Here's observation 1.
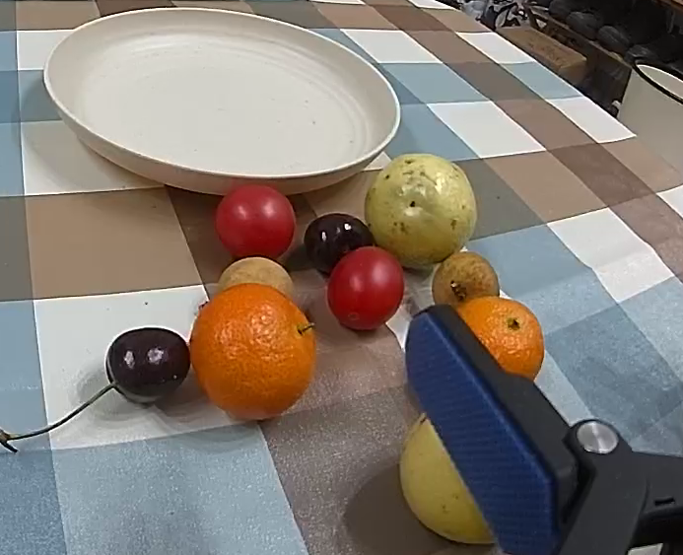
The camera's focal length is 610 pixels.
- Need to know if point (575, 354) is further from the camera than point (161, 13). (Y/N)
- N
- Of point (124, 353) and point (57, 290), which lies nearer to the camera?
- Point (124, 353)
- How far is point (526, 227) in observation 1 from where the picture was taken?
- 39.6 centimeters
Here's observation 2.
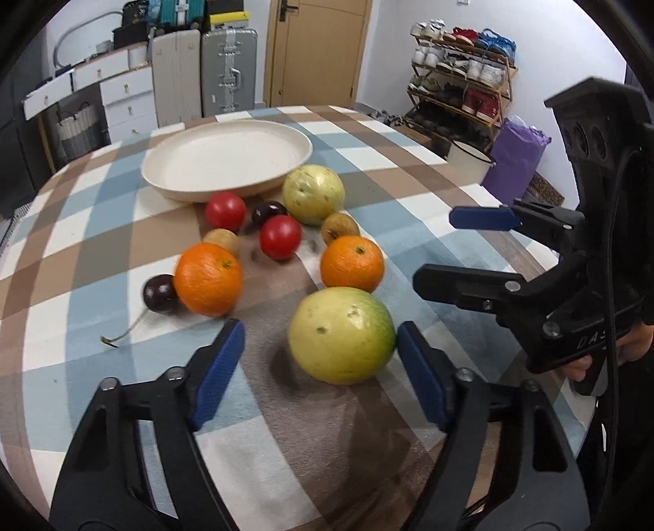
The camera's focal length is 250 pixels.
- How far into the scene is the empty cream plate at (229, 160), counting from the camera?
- 31.3 centimeters
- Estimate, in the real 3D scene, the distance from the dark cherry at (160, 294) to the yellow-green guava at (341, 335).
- 12.9 centimeters
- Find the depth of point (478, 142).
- 143.7 centimeters
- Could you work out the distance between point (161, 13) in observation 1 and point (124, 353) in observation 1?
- 33.9 centimeters
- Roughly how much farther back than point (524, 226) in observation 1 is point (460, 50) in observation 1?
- 22.2 centimeters
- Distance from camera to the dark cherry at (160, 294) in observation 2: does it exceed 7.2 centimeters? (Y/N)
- Y
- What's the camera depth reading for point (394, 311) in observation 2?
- 20.1 centimeters
